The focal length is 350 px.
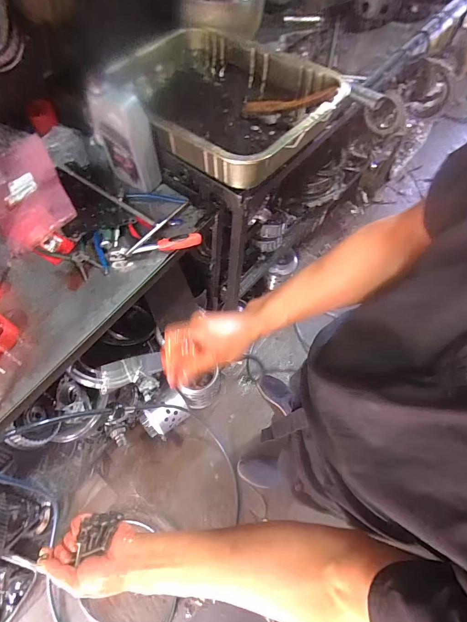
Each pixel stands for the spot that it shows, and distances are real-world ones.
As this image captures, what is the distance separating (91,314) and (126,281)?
0.323 ft

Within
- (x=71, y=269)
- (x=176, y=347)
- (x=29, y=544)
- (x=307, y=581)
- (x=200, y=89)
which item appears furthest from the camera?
(x=29, y=544)

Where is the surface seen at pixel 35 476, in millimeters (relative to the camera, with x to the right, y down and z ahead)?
(-576, 482, 920)

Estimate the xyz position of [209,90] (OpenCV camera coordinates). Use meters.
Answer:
(-0.065, -0.502, 0.843)

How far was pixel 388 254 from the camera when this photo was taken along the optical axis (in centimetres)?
46.4

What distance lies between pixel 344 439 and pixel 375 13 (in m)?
1.19

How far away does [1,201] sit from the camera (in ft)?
2.57

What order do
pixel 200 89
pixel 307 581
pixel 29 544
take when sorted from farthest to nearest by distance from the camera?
pixel 29 544
pixel 200 89
pixel 307 581

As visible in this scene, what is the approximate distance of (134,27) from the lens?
2.752 ft

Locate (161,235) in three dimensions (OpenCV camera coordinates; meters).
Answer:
(-0.161, -0.156, 0.746)

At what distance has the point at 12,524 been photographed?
0.81 metres

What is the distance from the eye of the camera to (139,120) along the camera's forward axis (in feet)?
2.26

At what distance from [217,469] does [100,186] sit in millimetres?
1012

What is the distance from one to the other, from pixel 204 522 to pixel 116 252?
100.0cm

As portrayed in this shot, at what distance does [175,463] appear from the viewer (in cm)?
123.9

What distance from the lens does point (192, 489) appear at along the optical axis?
1212mm

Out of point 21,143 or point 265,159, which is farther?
point 21,143

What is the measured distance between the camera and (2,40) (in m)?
0.67

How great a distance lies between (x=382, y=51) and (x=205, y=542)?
1.22 metres

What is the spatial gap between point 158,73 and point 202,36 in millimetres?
139

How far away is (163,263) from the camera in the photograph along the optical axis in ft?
2.34

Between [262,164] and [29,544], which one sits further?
[29,544]

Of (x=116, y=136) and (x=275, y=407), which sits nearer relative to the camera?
(x=116, y=136)
